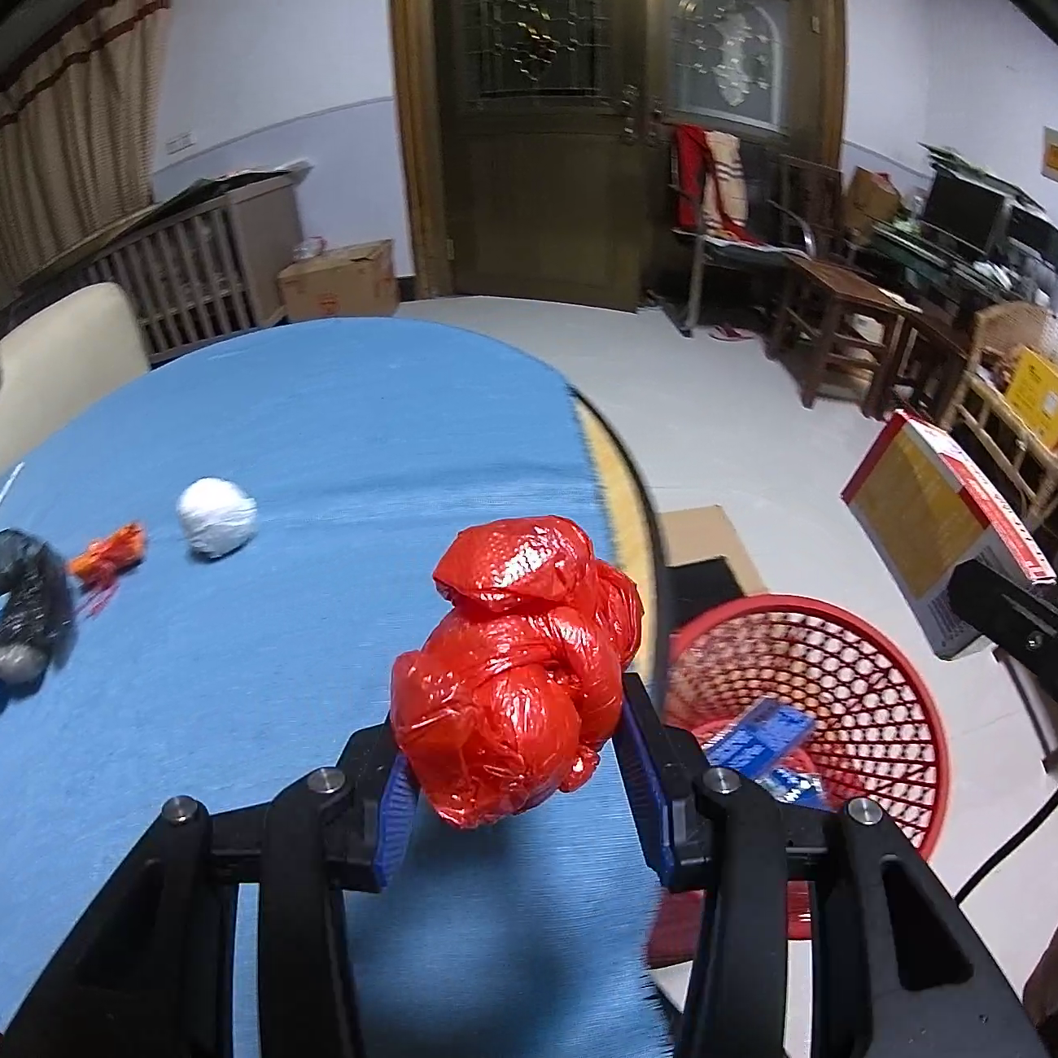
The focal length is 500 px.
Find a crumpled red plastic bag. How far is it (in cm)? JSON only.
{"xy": [518, 668], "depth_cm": 10.0}
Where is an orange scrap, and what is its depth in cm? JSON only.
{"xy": [109, 556], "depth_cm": 30.5}
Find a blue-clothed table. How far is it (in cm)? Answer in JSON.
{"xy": [323, 440], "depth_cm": 41.7}
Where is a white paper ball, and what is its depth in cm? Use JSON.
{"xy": [217, 518], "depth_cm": 30.5}
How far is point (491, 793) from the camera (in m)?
0.09
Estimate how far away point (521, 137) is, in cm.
169.3
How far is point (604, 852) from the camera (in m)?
0.20
